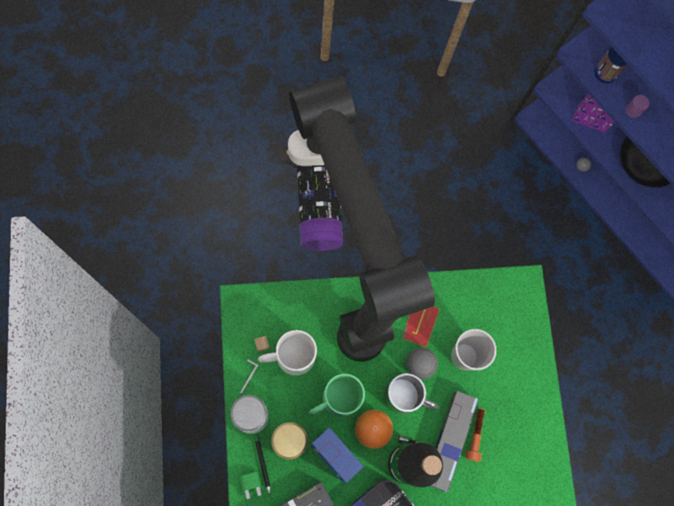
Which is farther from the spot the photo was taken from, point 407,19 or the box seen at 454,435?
point 407,19
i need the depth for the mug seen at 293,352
1.62 m
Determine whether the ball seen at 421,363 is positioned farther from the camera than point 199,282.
no
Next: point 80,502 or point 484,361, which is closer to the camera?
point 80,502
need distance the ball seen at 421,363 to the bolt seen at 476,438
0.19 m
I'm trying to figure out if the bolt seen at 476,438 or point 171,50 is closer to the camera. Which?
the bolt seen at 476,438
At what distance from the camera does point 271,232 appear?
2.42 m
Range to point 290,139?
1.36 m
